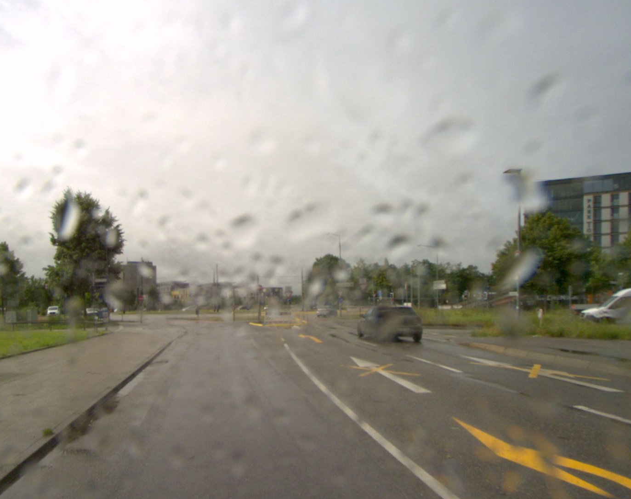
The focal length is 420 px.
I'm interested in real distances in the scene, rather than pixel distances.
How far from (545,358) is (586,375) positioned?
1826 millimetres

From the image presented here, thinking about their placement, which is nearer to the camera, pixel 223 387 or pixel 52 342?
pixel 223 387

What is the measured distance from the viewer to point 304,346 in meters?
16.7

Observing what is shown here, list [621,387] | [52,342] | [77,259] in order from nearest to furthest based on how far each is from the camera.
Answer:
[621,387] < [52,342] < [77,259]

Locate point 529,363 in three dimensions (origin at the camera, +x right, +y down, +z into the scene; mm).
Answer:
(5356, 3049, 12331)

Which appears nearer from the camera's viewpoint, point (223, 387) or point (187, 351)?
point (223, 387)

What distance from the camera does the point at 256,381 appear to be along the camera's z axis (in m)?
9.17

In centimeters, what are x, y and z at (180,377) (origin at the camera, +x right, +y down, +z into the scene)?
(-319, 301, 924)

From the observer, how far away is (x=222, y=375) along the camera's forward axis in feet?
32.2

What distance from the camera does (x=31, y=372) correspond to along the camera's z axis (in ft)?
28.4

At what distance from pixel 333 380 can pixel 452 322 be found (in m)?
24.3

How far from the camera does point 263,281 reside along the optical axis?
3584 cm

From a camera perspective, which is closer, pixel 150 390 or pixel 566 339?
pixel 150 390

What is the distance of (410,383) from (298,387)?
88.2 inches

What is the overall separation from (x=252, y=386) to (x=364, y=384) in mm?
2350

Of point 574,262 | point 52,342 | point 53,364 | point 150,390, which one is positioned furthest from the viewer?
point 574,262

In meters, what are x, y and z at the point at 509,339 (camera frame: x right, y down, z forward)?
(7.87, 3.97, 20.00)

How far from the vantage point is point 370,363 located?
38.8 ft

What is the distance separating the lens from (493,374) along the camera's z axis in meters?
10.4

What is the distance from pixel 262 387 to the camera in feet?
27.5

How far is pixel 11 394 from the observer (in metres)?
6.51

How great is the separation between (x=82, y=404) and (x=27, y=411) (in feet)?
3.04

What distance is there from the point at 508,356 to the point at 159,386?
32.5ft
